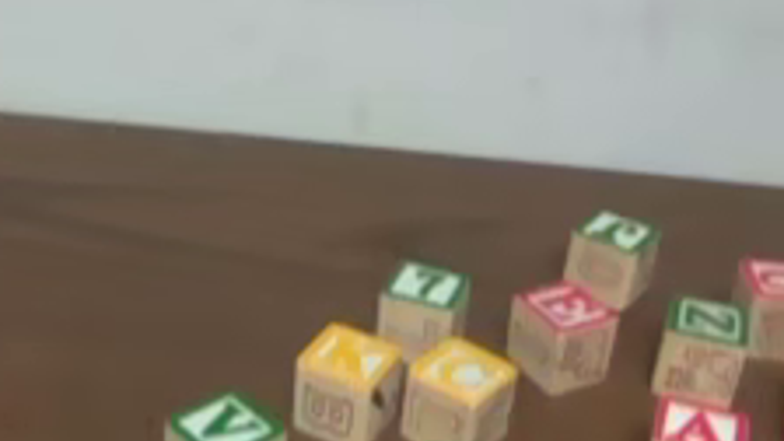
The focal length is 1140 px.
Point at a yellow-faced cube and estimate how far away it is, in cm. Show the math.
Pixel: (348, 365)
Opposite edges: (298, 371), (398, 405)
Apparent size = √((398 - 298)² + (405 - 371)²) = 106 px
Real size ≈ 3.9 cm
Depth = focal length · real size / apparent size = 1140 · 3.9 / 106 = 41.9 cm
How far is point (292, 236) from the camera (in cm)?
54.7
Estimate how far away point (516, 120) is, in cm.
61.2
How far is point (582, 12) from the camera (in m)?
0.58
